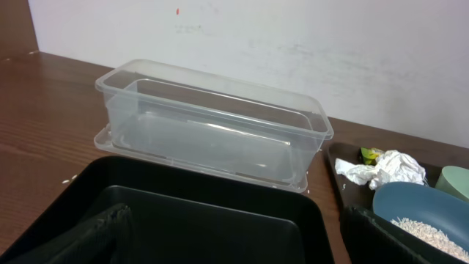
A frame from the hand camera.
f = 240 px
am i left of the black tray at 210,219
No.
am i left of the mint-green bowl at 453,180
Yes.
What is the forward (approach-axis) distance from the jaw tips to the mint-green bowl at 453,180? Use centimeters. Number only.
23.4
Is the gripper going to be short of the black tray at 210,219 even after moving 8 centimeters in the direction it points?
Yes.
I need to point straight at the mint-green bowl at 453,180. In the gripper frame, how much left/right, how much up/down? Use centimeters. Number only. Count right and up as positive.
(34.6, -16.1)
